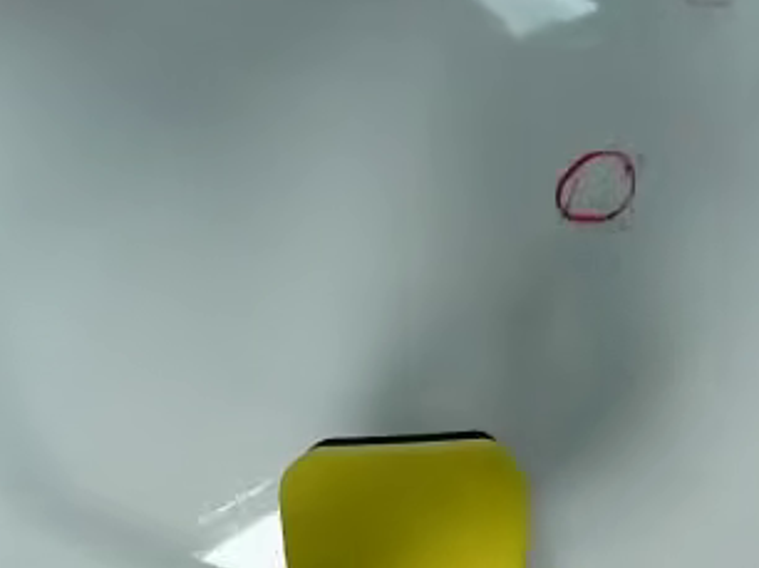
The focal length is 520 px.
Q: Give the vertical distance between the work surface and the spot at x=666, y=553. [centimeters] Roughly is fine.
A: about 0cm
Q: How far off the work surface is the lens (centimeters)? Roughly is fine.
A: about 17cm
